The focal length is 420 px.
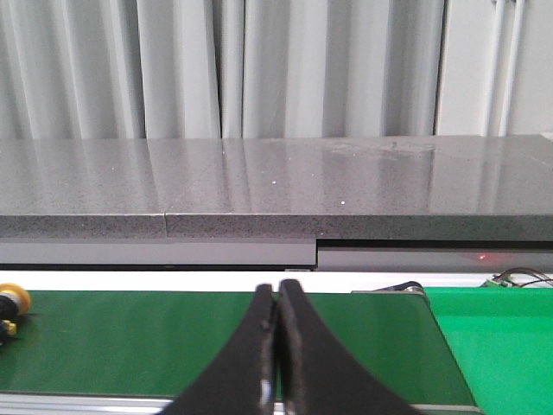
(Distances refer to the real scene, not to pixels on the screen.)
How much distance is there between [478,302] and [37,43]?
1.232 meters

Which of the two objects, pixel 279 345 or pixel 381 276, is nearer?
pixel 279 345

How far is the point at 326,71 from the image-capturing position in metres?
1.118

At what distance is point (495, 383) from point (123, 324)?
363 mm

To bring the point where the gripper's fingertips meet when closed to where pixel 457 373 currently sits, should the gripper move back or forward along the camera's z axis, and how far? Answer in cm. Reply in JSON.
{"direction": "forward", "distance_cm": 21.9}

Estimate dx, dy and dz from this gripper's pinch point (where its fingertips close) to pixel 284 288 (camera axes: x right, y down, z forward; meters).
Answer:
(0.000, -0.009, -0.009)

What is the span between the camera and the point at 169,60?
1.168 meters

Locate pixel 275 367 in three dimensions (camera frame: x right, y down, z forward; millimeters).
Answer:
(0, 31, 79)

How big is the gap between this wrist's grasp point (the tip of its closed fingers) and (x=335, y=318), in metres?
0.307

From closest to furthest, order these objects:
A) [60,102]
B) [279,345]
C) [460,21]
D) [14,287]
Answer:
1. [279,345]
2. [14,287]
3. [460,21]
4. [60,102]

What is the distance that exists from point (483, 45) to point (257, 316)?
119.5cm

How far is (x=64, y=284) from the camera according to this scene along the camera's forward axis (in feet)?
2.070

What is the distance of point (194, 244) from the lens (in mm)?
637

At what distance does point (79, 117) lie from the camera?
121.6cm

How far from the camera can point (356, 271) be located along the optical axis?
0.645 meters

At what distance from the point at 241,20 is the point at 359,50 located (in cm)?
31.4

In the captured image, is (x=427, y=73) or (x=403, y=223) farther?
(x=427, y=73)

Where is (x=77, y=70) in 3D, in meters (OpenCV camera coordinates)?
(-0.534, -0.346, 1.169)

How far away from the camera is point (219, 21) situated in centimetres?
112.6

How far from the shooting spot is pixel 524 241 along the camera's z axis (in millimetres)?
613

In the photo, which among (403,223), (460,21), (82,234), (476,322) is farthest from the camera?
(460,21)

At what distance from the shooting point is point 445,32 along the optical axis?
1091 mm

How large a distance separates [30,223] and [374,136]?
85.5 centimetres

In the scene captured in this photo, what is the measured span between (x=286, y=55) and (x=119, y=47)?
442mm

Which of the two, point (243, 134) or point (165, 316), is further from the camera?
point (243, 134)

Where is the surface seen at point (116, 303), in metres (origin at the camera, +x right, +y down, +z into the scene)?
(-0.163, 0.110, 0.442)

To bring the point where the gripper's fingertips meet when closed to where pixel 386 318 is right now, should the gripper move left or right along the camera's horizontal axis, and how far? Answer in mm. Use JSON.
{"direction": "right", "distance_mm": 104}
